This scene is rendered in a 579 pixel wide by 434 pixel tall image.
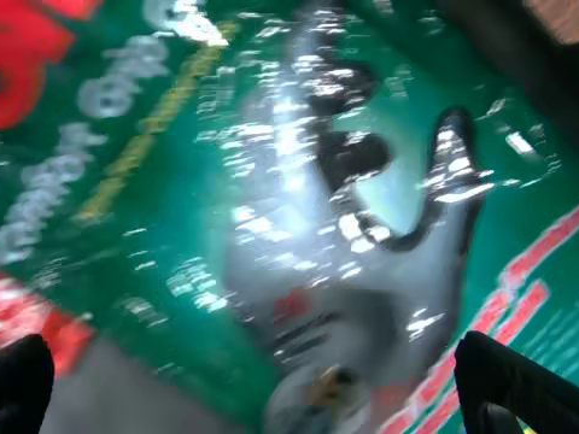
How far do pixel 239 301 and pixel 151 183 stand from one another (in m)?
0.051

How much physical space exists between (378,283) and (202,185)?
0.073 m

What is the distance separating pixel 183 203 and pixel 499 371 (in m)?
0.097

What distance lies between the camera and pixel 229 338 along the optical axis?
142 mm

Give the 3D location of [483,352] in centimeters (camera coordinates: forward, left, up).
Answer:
(8.6, -4.1, -2.9)

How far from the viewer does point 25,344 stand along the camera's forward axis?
8.0cm

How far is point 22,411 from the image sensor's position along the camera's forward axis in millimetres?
78

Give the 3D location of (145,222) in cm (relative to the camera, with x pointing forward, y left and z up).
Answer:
(12.7, 4.8, -0.2)

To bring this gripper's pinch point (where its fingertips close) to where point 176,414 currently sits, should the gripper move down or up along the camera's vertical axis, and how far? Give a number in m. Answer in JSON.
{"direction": "down", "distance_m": 0.041}

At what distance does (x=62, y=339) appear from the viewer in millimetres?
130

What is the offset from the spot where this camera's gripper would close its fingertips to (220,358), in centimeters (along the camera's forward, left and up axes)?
(4.8, 1.7, -1.8)

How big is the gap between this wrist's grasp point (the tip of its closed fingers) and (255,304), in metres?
0.046

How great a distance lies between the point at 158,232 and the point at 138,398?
0.214 feet

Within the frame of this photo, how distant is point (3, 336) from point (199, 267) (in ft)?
0.236

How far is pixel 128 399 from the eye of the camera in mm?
141

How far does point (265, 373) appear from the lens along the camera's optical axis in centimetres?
14.7

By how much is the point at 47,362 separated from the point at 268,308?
0.073 meters

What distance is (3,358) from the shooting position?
74 millimetres

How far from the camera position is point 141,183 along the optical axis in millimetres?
125

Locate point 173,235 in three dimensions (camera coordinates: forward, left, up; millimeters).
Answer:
(130, 40, -6)

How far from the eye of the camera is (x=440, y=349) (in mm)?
157
